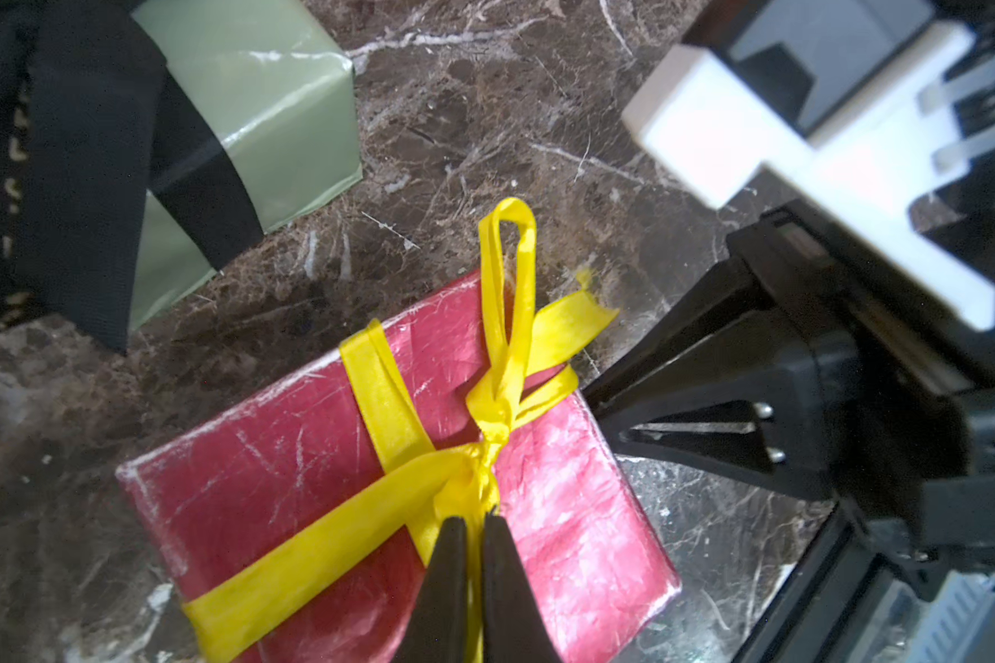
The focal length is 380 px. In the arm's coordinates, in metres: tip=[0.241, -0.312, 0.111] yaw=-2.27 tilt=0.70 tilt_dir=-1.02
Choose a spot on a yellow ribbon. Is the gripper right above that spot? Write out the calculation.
Yellow ribbon: pixel (434, 485)
Spot straight below the gripper: (471, 537)
Gap right in the picture ≈ -0.006 m
Gap up in the picture ≈ 0.009 m
Picture right, in the arm's axes = (cos(yaw), sin(yaw)) = (cos(-2.27), sin(-2.27)) = (-0.644, -0.765)
Picture up, in the arm's axes = (-sin(yaw), cos(yaw)) = (0.765, -0.644)
Move = gap right × picture right + gap up × picture up = -0.006 × (-0.644, -0.765) + 0.009 × (0.765, -0.644) = (0.011, -0.001) m
New position = tip + move = (0.241, -0.312) + (0.011, -0.001) = (0.252, -0.313) m
Length of the move = √(0.011² + (-0.001)²) = 0.011 m
Lined up (within 0.02 m)? 0.011 < 0.02, so yes
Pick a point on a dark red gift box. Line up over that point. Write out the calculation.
Dark red gift box: pixel (249, 478)
Spot straight below the gripper: (471, 537)
Gap right in the picture ≈ -0.058 m
Gap up in the picture ≈ 0.013 m
Picture right, in the arm's axes = (cos(yaw), sin(yaw)) = (cos(-2.27), sin(-2.27)) = (-0.644, -0.765)
Picture up, in the arm's axes = (-sin(yaw), cos(yaw)) = (0.765, -0.644)
Move = gap right × picture right + gap up × picture up = -0.058 × (-0.644, -0.765) + 0.013 × (0.765, -0.644) = (0.047, 0.036) m
New position = tip + move = (0.241, -0.312) + (0.047, 0.036) = (0.288, -0.276) m
Length of the move = √(0.047² + 0.036²) = 0.059 m
Lined up already (within 0.02 m)? 0.059 ≥ 0.02, so no
